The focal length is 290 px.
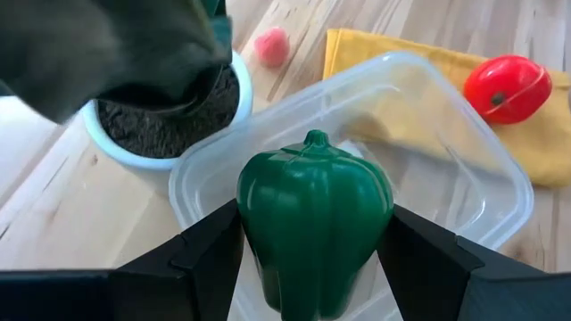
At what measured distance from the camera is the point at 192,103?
150 mm

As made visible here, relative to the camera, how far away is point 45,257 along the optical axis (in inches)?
7.82

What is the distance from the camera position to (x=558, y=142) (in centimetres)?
25.8

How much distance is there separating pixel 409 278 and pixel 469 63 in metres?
0.289

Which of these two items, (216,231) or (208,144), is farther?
(208,144)

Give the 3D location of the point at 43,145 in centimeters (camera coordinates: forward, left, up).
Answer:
(22.4, 19.1, 1.4)

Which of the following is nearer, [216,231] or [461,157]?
[216,231]

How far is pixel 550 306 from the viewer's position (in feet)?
0.140

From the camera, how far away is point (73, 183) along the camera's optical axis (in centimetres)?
21.7

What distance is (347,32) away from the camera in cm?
28.2

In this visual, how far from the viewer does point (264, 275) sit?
0.289 ft

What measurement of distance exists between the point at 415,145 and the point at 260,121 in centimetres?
15.2

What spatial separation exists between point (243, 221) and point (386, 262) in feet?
0.157

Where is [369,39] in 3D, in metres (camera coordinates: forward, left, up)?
(0.281, -0.081, 0.121)

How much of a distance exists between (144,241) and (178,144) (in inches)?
3.63

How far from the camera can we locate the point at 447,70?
0.283 metres

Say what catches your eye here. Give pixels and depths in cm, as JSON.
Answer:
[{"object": "green pepper", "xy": [314, 226], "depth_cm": 7.3}]
